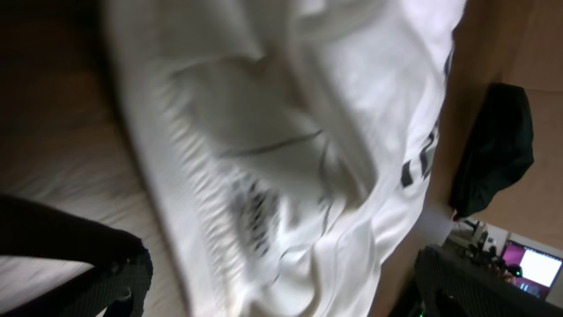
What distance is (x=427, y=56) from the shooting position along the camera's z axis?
0.401 ft

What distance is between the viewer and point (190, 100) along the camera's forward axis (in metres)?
0.089

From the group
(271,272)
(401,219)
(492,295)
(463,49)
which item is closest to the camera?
(492,295)

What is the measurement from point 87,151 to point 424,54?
0.126 m

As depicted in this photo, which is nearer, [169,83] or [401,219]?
[169,83]

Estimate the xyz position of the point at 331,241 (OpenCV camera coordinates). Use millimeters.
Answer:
(23, 38, 131)

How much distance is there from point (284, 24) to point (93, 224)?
3.02 inches

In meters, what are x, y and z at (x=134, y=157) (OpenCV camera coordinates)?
(-0.044, 0.000, 0.086)

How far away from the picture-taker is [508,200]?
2.606 feet

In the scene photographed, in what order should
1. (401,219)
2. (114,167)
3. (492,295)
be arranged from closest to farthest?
(492,295) → (114,167) → (401,219)

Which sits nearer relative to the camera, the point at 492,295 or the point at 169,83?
the point at 492,295

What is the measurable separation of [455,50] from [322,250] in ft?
0.943

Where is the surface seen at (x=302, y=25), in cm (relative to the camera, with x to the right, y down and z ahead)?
(0.6, -3.7, 7.9)

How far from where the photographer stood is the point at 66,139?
0.072m

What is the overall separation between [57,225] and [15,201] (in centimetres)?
1.0

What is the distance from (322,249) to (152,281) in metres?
0.071

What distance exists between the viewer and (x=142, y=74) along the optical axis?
0.081 metres

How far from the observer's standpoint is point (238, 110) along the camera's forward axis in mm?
89

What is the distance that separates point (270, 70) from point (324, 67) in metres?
0.016

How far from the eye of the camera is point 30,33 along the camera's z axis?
62 millimetres

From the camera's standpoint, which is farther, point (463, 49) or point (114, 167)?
point (463, 49)

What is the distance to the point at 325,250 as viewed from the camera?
0.131 metres

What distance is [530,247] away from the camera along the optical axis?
7.378ft
